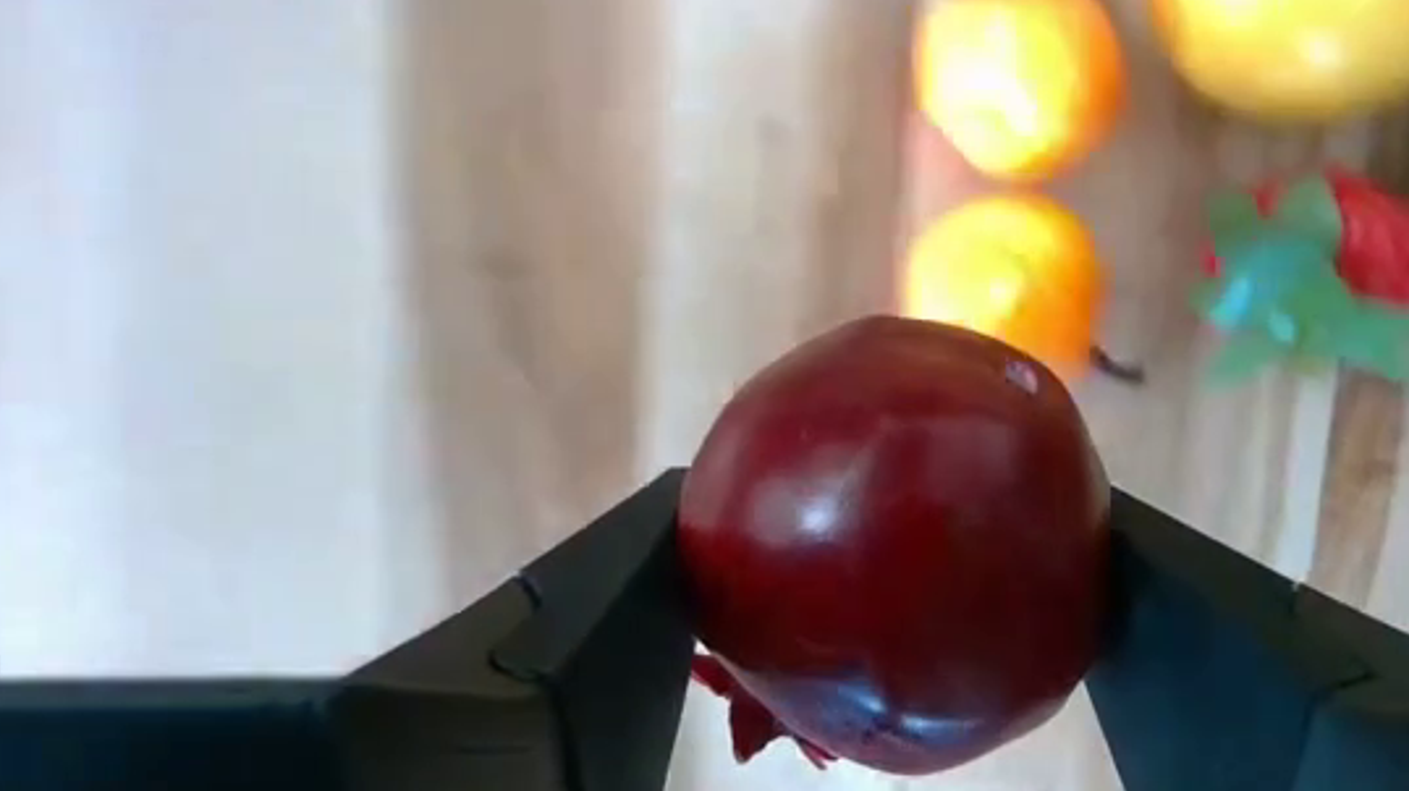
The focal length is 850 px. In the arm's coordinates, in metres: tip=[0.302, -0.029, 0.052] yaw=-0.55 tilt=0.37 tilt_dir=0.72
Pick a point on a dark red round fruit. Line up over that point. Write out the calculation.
Dark red round fruit: at (896, 493)
Going straight down, the gripper lands at: (879, 526)
Offset right in the picture ≈ -0.004 m
Offset up in the picture ≈ 0.009 m
Picture right, in the arm's axes = (cos(yaw), sin(yaw)) = (cos(-0.55), sin(-0.55)) = (0.853, -0.523)
Picture up, in the arm's axes = (-sin(yaw), cos(yaw)) = (0.523, 0.853)
Move = offset right × picture right + offset up × picture up = -0.004 × (0.853, -0.523) + 0.009 × (0.523, 0.853) = (0.001, 0.010) m
Target = tip + move = (0.302, -0.029) + (0.001, 0.010) = (0.303, -0.019) m
Distance to move = √(0.001² + 0.010²) = 0.010 m
Lined up to begin with (within 0.02 m)? 0.010 < 0.02, so yes
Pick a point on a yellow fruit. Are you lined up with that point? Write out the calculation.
Yellow fruit: at (1001, 278)
Going straight down, the gripper lands at: (879, 526)
Offset right in the picture ≈ 0.022 m
Offset up in the picture ≈ 0.035 m
Picture right, in the arm's axes = (cos(yaw), sin(yaw)) = (cos(-0.55), sin(-0.55)) = (0.853, -0.523)
Picture up, in the arm's axes = (-sin(yaw), cos(yaw)) = (0.523, 0.853)
Move = offset right × picture right + offset up × picture up = 0.022 × (0.853, -0.523) + 0.035 × (0.523, 0.853) = (0.037, 0.018) m
Target = tip + move = (0.302, -0.029) + (0.037, 0.018) = (0.339, -0.011) m
Distance to move = √(0.037² + 0.018²) = 0.041 m
Lined up (within 0.02 m)? 0.041 ≥ 0.02, so no
